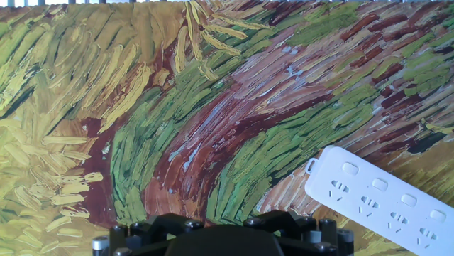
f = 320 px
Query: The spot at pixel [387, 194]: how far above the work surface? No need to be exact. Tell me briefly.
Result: Its height is 3cm.
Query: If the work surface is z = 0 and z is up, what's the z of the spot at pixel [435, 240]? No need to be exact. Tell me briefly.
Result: Its height is 3cm.
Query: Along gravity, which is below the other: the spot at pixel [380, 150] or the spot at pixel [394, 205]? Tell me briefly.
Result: The spot at pixel [380, 150] is lower.
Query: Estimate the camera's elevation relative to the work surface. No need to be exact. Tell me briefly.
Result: It's 42cm up.
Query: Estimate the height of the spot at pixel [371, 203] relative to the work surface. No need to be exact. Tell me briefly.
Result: It's 3cm up.
